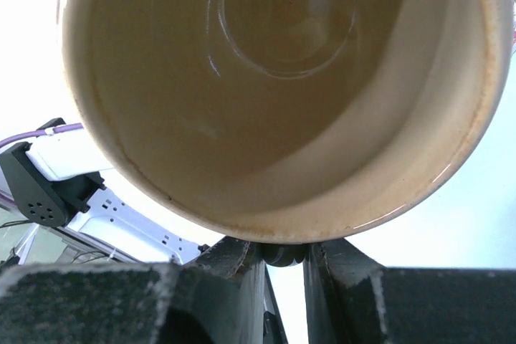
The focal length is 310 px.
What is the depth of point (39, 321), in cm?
3.1
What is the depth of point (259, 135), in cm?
12.8
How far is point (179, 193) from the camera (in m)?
0.10
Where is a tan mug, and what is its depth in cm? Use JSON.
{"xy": [289, 114], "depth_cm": 13.1}
